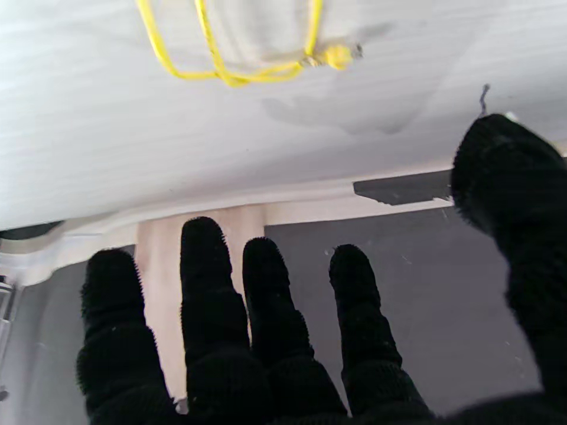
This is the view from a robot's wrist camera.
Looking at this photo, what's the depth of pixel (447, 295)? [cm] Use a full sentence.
The range from the camera to pixel (447, 295) is 45.9 centimetres.
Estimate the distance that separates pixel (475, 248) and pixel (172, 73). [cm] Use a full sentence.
The Euclidean distance from pixel (475, 248) to pixel (172, 73) measures 46.7 centimetres.
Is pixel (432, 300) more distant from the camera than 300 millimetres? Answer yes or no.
Yes.
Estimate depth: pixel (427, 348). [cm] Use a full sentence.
Pixel (427, 348) is at a depth of 44.1 centimetres.
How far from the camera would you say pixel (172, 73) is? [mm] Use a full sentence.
From where the picture was taken, pixel (172, 73) is about 244 millimetres away.
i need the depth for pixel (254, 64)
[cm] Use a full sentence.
Looking through the camera, pixel (254, 64) is about 24.4 centimetres away.
